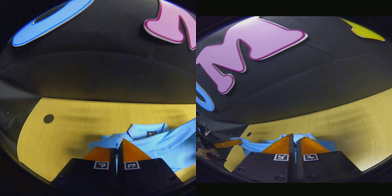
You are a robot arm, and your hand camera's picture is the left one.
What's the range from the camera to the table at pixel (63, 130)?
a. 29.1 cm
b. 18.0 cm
a
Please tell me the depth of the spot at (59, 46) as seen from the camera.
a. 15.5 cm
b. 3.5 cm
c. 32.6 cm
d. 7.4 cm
a
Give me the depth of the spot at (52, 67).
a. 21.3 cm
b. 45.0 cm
a
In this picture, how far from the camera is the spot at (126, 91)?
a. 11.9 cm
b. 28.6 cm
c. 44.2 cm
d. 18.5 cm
b
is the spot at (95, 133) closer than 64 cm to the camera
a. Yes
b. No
a
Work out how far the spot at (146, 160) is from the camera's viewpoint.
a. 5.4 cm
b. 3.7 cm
a
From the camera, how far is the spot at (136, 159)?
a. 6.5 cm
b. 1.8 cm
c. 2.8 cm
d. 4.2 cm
a
